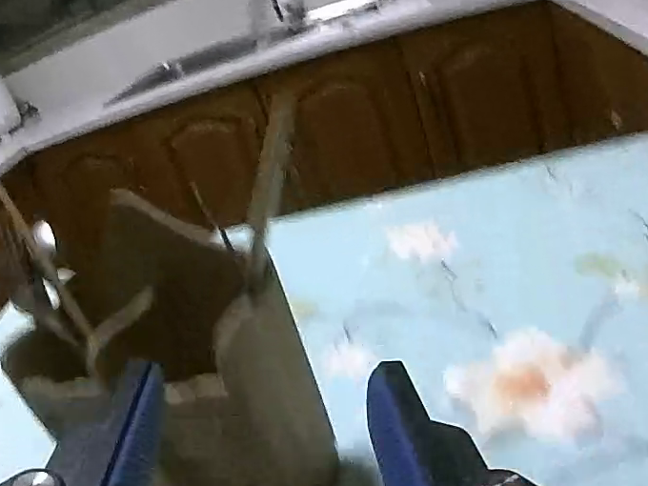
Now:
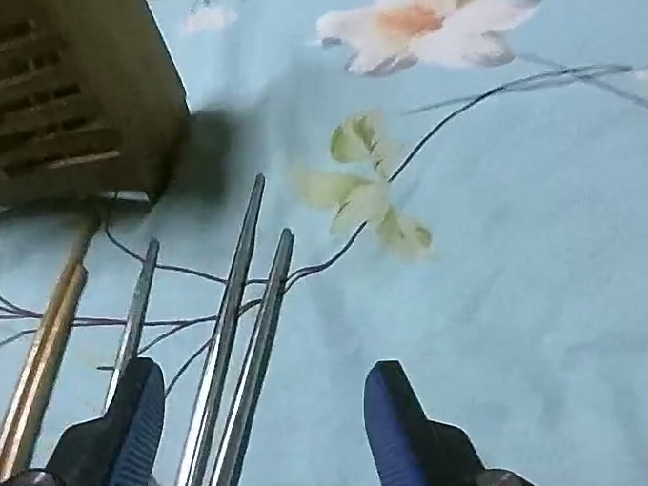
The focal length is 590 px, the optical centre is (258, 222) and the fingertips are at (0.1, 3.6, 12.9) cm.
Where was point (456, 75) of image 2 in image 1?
[557, 447]
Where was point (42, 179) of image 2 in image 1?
out of view
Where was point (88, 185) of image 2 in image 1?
out of view
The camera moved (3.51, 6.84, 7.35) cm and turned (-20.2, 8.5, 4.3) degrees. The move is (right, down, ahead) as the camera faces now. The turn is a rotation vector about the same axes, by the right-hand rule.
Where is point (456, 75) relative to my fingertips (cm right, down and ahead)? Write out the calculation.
In image 1: (557, 447)
Lens distortion: too large to triangulate
Estimated depth ≈ 23.6 cm
Right of the camera ≈ 8.4 cm
Down from the camera ≈ -6.3 cm
Offset = (right, down, depth) - fingertips = (8.4, -6.3, 23.6) - (0.1, 3.6, 12.9) = (8.3, -9.9, 10.7) cm
Would the fingertips close on that exact spot? no
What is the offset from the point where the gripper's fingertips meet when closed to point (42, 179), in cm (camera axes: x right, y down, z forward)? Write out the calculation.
In image 1: out of view, so can't triangulate
Estimated depth ≈ 25.2 cm
Right of the camera ≈ -9.7 cm
Down from the camera ≈ -1.9 cm
Offset = (right, down, depth) - fingertips = (-9.7, -1.9, 25.2) - (0.1, 3.6, 12.9) = (-9.8, -5.5, 12.3) cm
Would the fingertips close on that exact spot? no
